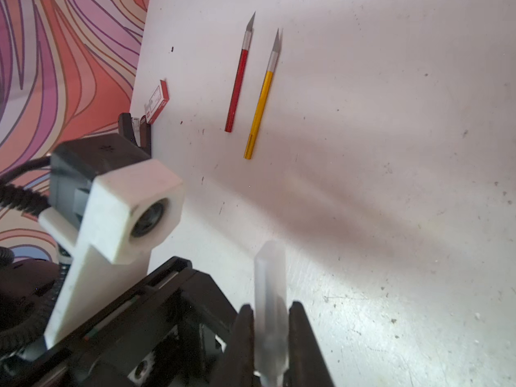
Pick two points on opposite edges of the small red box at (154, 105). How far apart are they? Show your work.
True span ≈ 7.0 cm
Opposite edges: (146, 118), (167, 86)
Apparent span = √((167 − 146)² + (118 − 86)²) = 38 px
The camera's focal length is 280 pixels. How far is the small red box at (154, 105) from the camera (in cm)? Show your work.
Depth = focal length × true span ÷ apparent span = 280 × 7.0 ÷ 38 = 51.6 cm
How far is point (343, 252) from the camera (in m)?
0.230
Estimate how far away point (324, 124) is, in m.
0.254
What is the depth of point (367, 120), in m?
0.227
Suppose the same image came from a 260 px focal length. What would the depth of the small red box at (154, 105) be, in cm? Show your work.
Depth = focal length × true span ÷ apparent span = 260 × 7.0 ÷ 38 = 47.9 cm
